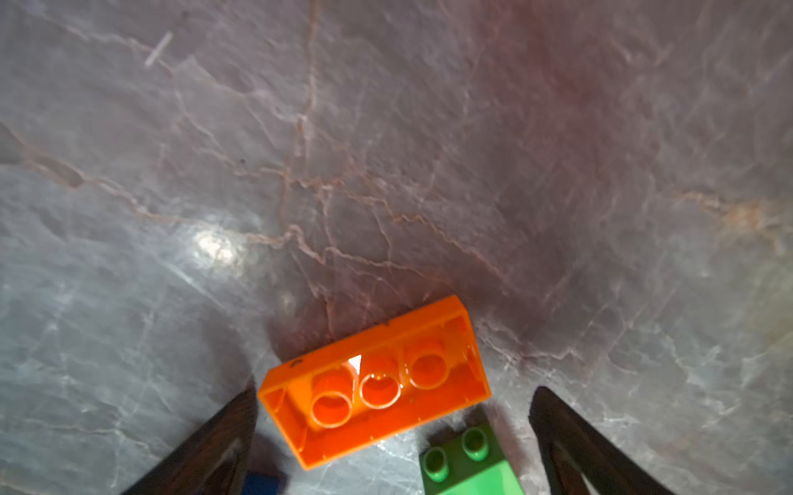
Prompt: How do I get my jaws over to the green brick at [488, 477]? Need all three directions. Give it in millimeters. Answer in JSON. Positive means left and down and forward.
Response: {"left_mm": -34, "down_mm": 24, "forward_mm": -8}

